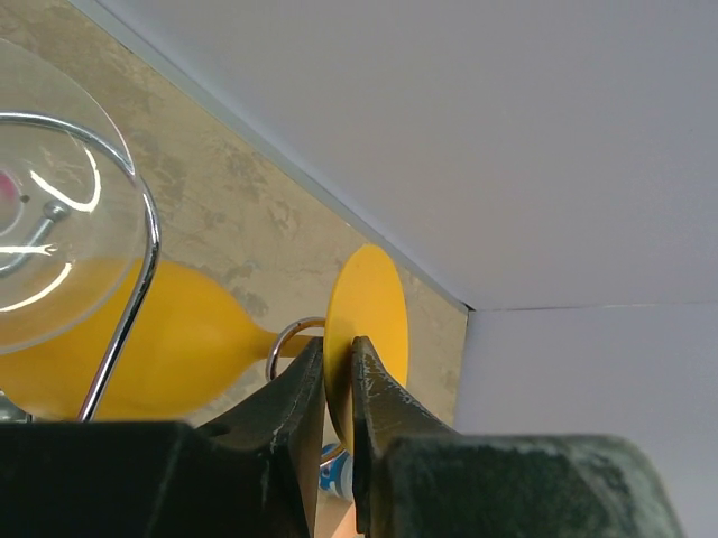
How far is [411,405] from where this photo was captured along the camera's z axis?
0.088 m

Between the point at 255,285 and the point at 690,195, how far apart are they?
0.534 metres

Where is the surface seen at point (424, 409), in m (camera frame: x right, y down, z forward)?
(0.012, 0.027, 0.085)

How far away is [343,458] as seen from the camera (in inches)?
22.28

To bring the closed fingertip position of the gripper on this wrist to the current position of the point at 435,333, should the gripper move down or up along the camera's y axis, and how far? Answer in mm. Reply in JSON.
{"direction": "down", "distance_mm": 93}

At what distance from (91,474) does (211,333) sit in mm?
144

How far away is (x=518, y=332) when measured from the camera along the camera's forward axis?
2.999 feet

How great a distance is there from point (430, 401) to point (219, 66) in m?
0.641

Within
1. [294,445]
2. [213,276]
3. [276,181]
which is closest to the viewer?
[294,445]

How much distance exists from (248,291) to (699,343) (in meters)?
0.723

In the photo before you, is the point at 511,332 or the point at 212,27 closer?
the point at 212,27

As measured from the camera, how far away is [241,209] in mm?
537

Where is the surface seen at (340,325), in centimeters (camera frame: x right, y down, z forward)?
(-0.7, 1.6, 13.3)

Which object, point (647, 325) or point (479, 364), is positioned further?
point (479, 364)

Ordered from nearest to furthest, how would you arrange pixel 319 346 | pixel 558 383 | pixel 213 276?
1. pixel 319 346
2. pixel 213 276
3. pixel 558 383

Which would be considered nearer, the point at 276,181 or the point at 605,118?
the point at 605,118

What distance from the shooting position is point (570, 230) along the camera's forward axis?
63.2 cm

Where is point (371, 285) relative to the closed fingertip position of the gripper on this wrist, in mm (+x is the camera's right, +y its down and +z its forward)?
(11, -20, 6)

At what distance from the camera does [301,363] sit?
0.379ft

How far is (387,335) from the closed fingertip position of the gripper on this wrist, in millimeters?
24

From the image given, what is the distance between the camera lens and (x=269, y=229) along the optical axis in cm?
56.6

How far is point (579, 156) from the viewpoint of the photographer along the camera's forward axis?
1.629 ft

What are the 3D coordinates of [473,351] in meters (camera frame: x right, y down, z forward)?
(0.240, 0.172, 0.956)

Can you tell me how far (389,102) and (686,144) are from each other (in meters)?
0.313

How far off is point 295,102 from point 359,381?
48.6cm

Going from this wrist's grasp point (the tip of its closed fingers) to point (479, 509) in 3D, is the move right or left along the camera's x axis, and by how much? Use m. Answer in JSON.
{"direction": "right", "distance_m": 0.016}

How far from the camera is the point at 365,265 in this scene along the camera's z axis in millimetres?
149
